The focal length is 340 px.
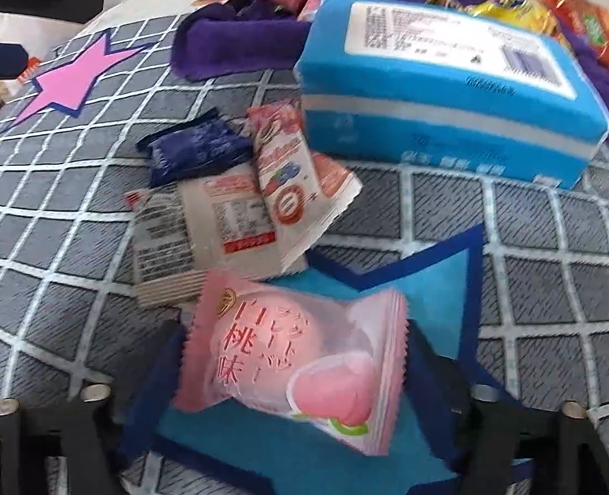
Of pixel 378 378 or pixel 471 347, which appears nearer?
pixel 378 378

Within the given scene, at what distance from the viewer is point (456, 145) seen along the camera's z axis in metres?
0.14

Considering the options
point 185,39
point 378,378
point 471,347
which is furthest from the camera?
point 185,39

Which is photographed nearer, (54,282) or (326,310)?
(326,310)

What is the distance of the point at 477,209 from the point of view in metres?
0.14

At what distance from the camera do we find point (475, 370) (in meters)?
0.11

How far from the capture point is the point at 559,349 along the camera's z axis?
0.10 metres

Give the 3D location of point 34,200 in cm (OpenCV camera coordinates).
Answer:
(-17.5, -3.0, 16.6)

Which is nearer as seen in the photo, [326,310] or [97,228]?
[326,310]

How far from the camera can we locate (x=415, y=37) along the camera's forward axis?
127 mm

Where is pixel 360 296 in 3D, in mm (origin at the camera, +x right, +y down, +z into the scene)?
(22, 19, 127)

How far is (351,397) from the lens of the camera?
0.275ft

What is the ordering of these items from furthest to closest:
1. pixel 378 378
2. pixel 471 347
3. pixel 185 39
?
pixel 185 39 → pixel 471 347 → pixel 378 378

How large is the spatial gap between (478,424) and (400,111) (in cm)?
12.3

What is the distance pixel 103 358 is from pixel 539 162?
0.712ft

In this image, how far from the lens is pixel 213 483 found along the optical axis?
89mm

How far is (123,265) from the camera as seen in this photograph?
0.13m

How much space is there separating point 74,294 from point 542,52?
26.2 cm

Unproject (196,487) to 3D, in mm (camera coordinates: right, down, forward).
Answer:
(-35, 81, 88)

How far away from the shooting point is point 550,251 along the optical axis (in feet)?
0.43

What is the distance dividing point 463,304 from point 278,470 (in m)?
0.09

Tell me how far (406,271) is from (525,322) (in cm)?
5.6
